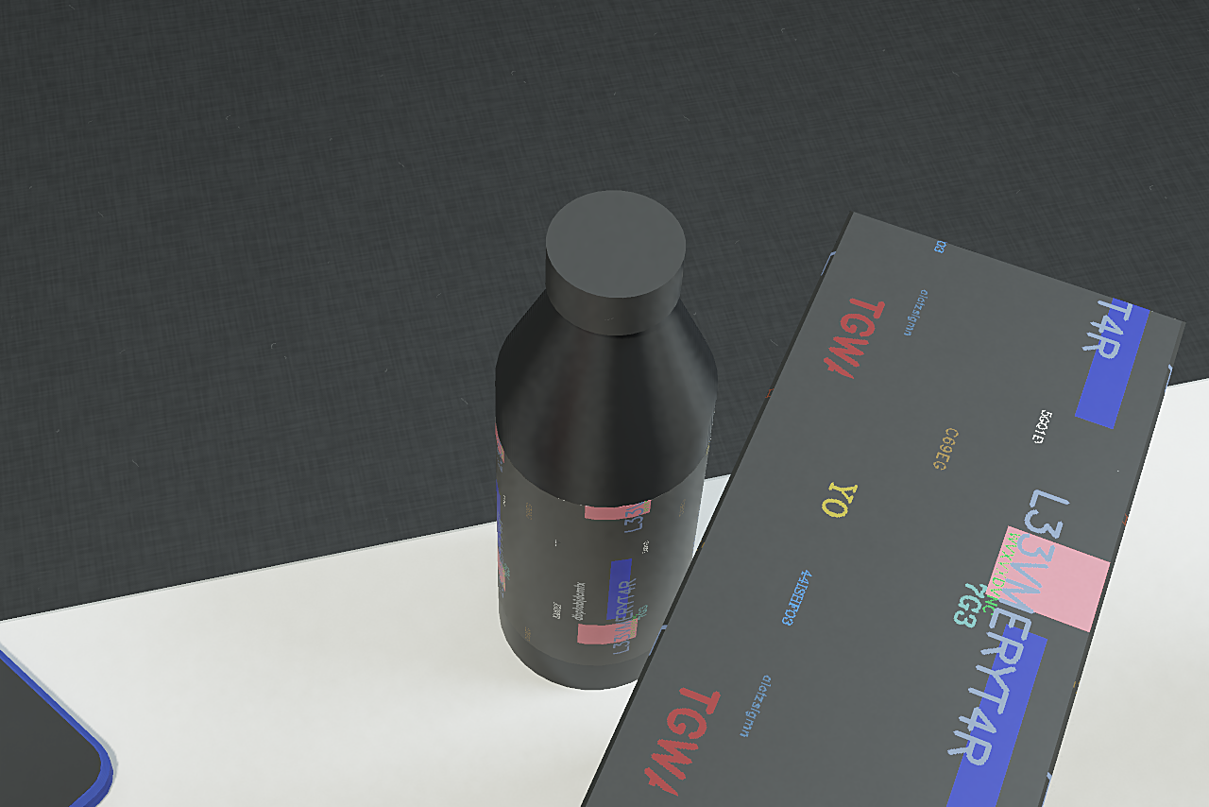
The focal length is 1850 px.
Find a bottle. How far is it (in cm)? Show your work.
Location: (601, 444)
Edge pixels: (496, 439), (709, 439)
Size in the image = 709 − 496 = 213 px
Physical size ≈ 5.0 cm
Distance from the camera = focal length × physical size / size in the image = 1850 × 5.0 / 213 = 43.4 cm
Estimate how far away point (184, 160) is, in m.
1.483
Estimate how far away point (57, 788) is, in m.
0.479
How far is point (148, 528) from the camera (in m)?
1.285
